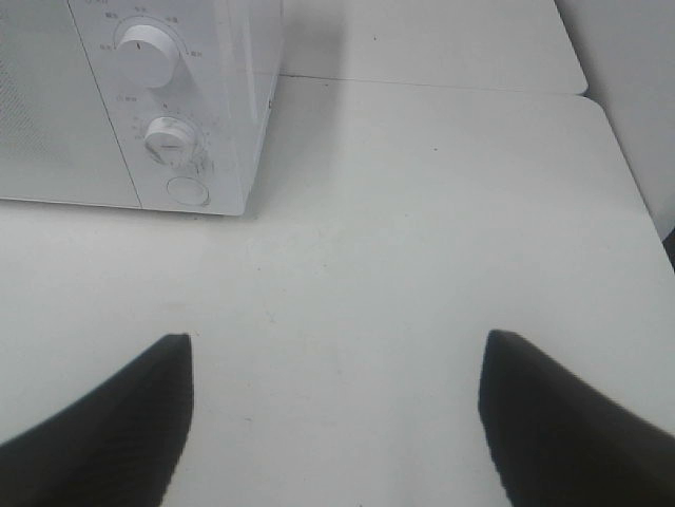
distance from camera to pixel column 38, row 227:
19.1 inches
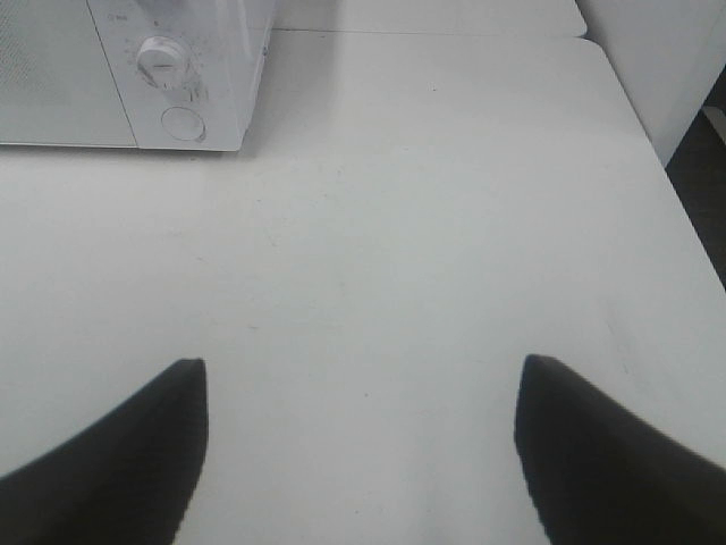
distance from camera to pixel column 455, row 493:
13.4 inches
